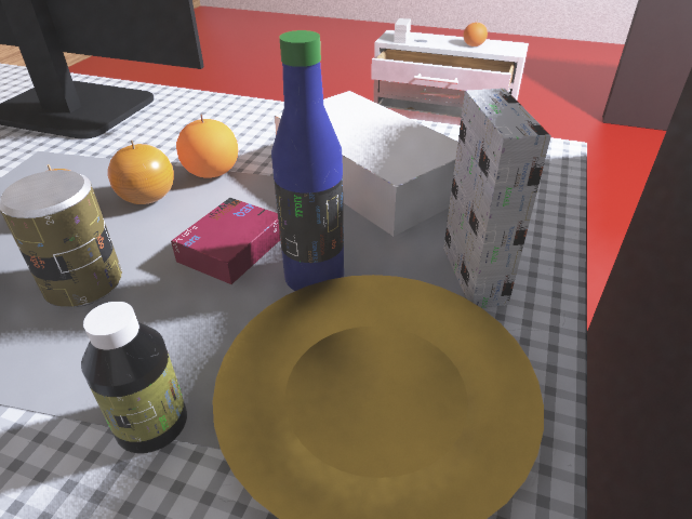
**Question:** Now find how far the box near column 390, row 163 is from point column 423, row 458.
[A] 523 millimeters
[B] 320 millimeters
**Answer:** [B]

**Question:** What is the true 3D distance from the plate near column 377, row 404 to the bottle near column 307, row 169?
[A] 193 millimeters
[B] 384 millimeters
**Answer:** [A]

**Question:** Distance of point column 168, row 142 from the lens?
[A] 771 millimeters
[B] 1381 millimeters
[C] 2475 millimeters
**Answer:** [A]

